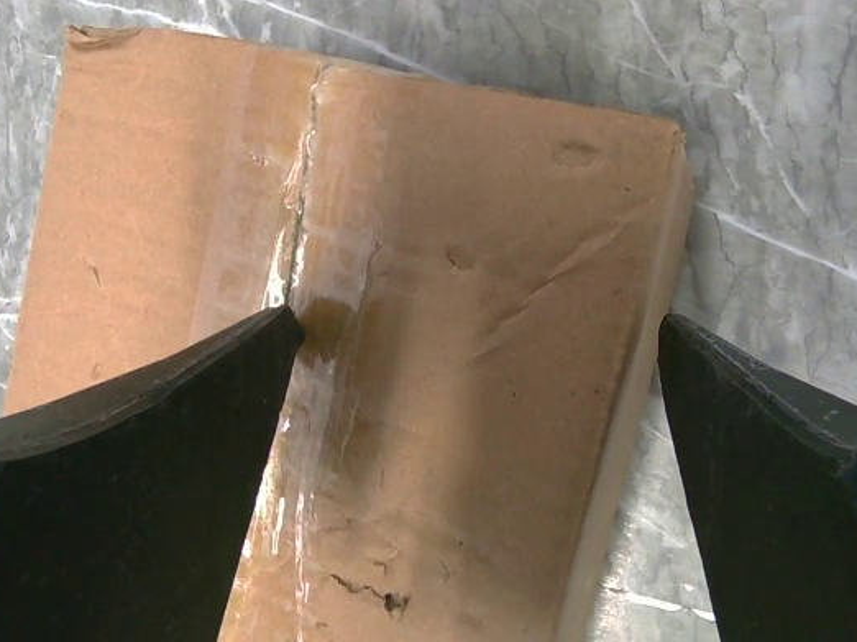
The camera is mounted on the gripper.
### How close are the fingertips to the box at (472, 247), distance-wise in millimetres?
~26 mm

